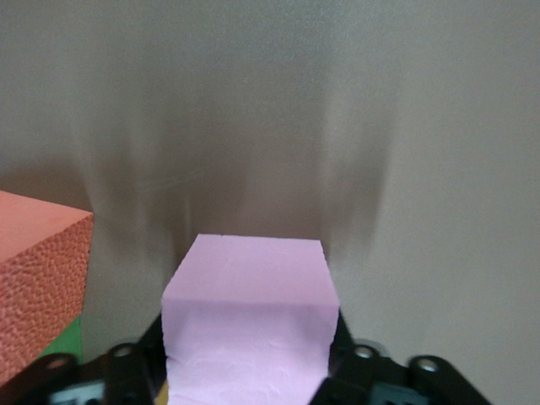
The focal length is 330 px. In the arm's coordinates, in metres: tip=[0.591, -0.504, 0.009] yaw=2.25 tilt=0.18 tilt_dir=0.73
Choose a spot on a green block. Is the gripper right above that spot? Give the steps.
Green block: pixel (68, 342)
Where the gripper would land: (252, 329)
Gap right in the picture: about -0.097 m
Gap up in the picture: about -0.008 m
Picture right, in the arm's axes = (cos(yaw), sin(yaw)) = (cos(2.25), sin(2.25)) = (-0.628, 0.778)
Picture up, in the arm's axes = (-sin(yaw), cos(yaw)) = (-0.778, -0.628)
Move = gap right * picture right + gap up * picture up = -0.097 * (-0.628, 0.778) + (-0.008) * (-0.778, -0.628) = (0.067, -0.070) m
New position = tip + move = (0.591, -0.504) + (0.067, -0.070) = (0.658, -0.574) m
Distance to move = sqrt(0.067^2 + (-0.070)^2) = 0.097 m
Lined up (within 0.02 m)? 0.097 >= 0.02, so no
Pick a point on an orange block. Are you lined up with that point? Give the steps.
Orange block: pixel (45, 236)
Where the gripper would land: (252, 329)
Gap right in the picture: about -0.081 m
Gap up in the picture: about 0.059 m
Picture right, in the arm's axes = (cos(yaw), sin(yaw)) = (cos(2.25), sin(2.25)) = (-0.628, 0.778)
Picture up, in the arm's axes = (-sin(yaw), cos(yaw)) = (-0.778, -0.628)
Move = gap right * picture right + gap up * picture up = -0.081 * (-0.628, 0.778) + 0.059 * (-0.778, -0.628) = (0.005, -0.100) m
New position = tip + move = (0.591, -0.504) + (0.005, -0.100) = (0.596, -0.604) m
Distance to move = sqrt(0.005^2 + (-0.100)^2) = 0.100 m
Lined up (within 0.02 m)? 0.100 >= 0.02, so no
